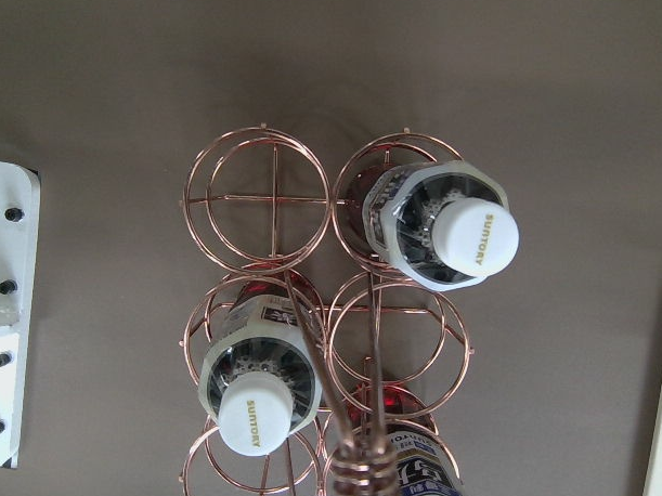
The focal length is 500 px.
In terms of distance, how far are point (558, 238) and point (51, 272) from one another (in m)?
0.416

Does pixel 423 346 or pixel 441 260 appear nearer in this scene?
pixel 441 260

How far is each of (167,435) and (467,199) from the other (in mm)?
343

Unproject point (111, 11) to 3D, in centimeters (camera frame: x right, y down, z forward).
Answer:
(-17.2, -18.6, 39.5)

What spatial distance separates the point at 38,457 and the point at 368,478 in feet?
1.357

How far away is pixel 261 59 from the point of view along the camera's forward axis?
0.399 metres

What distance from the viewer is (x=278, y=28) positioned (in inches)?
15.62

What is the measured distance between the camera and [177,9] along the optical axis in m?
0.395

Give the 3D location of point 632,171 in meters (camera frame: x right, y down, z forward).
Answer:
(0.242, -0.061, 0.407)

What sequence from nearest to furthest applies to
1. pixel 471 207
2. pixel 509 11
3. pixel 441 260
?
pixel 471 207, pixel 441 260, pixel 509 11

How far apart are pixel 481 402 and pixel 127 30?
417mm

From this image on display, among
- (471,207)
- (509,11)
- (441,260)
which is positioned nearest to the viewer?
(471,207)

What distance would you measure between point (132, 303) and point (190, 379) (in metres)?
0.079

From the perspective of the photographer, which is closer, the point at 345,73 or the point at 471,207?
the point at 471,207

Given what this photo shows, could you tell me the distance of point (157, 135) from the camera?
404 millimetres

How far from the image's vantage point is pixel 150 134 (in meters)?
0.404

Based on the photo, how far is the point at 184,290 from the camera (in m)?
0.415

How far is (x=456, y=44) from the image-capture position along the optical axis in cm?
39.8

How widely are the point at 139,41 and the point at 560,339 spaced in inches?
16.43

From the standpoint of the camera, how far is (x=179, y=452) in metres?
0.426

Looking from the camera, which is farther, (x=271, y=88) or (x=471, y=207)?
(x=271, y=88)

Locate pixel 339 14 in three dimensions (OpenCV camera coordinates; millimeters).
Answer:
(7, -182, 396)

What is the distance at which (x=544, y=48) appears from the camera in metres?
0.398
